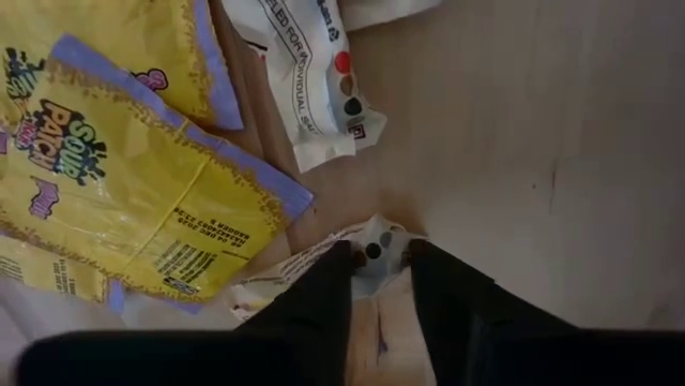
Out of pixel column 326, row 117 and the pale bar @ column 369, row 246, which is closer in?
Pixel column 326, row 117.
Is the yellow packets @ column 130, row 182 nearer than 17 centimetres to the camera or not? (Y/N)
Y.
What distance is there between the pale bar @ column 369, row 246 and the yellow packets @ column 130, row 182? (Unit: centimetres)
7.4 centimetres.
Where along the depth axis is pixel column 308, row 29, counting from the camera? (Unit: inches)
3.1 inches.
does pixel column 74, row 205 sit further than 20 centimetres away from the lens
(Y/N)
N.
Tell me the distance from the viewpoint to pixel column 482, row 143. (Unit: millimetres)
100 millimetres.
